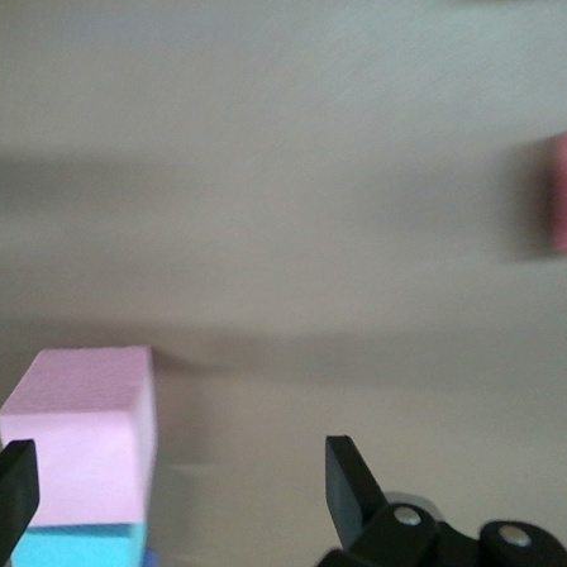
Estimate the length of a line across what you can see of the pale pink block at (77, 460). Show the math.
Real size ≈ 8.5 cm
Endpoints: (74, 350), (80, 524)
Apparent size = √((80 - 74)² + (524 - 350)²) = 174 px
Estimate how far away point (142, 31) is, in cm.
21.6
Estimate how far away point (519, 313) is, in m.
0.262
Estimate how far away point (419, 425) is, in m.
0.287
